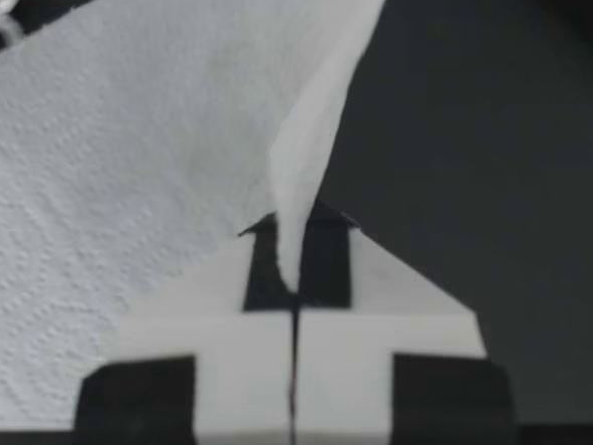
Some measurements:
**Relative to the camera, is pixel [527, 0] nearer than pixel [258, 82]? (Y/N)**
N

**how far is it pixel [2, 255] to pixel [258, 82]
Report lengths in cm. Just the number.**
8.9

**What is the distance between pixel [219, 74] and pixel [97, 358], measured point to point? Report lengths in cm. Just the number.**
9.0

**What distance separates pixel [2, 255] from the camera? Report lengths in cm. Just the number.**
17.4

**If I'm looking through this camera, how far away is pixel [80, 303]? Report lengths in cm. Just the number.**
17.7

